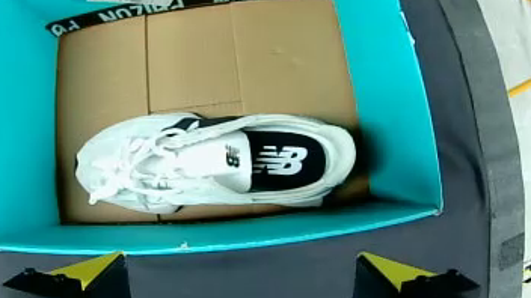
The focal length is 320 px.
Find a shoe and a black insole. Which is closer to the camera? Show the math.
Shoe: at (157, 163), depth ≈ 28.8 cm
Black insole: at (288, 160), depth ≈ 31.8 cm
Compare the depths: 28.8 < 31.8
Answer: shoe
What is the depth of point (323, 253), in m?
0.354
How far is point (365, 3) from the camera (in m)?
0.292
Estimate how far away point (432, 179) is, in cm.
22.1
